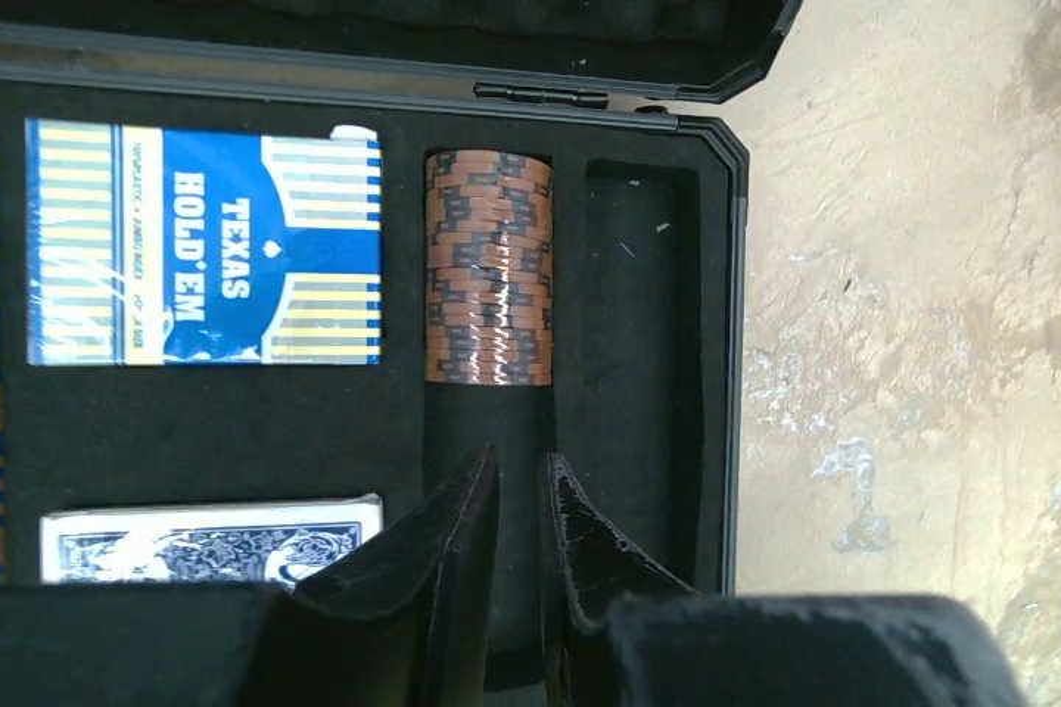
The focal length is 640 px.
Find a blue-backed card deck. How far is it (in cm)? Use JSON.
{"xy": [236, 541], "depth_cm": 18.3}
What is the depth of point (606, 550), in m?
0.086
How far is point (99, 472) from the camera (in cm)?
17.9
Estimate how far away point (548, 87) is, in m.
0.202
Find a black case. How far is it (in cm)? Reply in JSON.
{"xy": [218, 433], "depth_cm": 18.6}
